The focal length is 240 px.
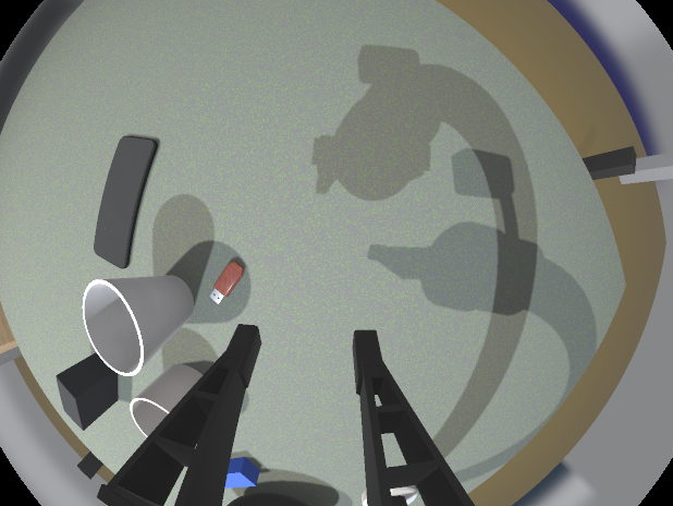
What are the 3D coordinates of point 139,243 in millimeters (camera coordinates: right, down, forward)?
(-219, -11, 208)

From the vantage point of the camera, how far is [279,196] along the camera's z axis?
0.213 m

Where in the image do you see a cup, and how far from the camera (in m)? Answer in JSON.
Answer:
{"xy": [149, 314], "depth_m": 0.135}

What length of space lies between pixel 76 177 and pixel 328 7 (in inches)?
16.52

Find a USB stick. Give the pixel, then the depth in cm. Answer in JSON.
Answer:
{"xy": [227, 281], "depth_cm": 20.9}

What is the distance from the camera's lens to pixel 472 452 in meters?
0.251

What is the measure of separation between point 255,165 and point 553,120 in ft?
1.370

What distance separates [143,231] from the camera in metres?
0.208

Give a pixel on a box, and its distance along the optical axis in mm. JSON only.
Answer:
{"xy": [102, 382], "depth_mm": 181}

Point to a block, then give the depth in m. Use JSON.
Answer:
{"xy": [242, 473], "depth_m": 0.204}

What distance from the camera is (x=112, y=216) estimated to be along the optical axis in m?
0.196

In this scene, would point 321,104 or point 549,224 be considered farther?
point 549,224

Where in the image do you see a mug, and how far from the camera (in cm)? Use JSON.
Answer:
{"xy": [162, 396], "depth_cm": 15.8}

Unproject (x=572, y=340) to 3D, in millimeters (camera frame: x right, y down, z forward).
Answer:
(391, 145, 247)

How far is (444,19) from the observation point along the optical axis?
0.203 metres

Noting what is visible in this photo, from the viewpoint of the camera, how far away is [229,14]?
0.623ft

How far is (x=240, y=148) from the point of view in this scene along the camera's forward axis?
208 mm

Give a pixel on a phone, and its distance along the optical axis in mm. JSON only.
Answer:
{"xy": [123, 199], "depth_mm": 196}

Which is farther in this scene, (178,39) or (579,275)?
(579,275)

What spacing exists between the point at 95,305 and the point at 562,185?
0.545 metres

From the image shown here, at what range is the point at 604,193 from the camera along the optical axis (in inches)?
44.22

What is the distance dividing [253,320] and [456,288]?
207mm

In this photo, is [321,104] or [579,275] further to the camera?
[579,275]
